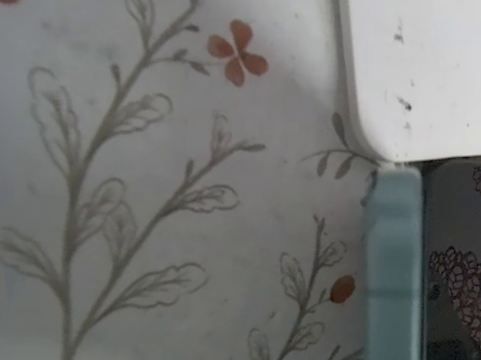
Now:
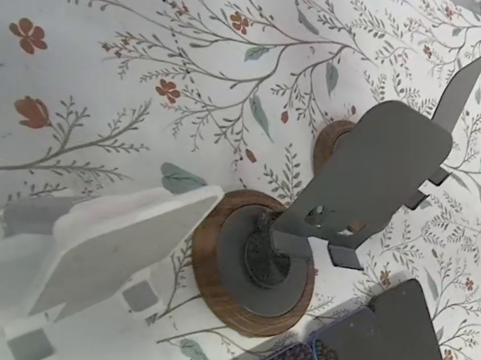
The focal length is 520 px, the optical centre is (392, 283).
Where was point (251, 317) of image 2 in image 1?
out of view
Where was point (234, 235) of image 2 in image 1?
out of view
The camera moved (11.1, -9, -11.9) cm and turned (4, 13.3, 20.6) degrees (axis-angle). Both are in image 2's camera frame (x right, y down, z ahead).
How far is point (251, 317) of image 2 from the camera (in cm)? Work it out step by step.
Same point in image 1: out of view, so can't triangulate
Depth: about 33.2 cm
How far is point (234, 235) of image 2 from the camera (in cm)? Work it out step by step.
Same point in image 1: out of view, so can't triangulate
Depth: about 33.1 cm
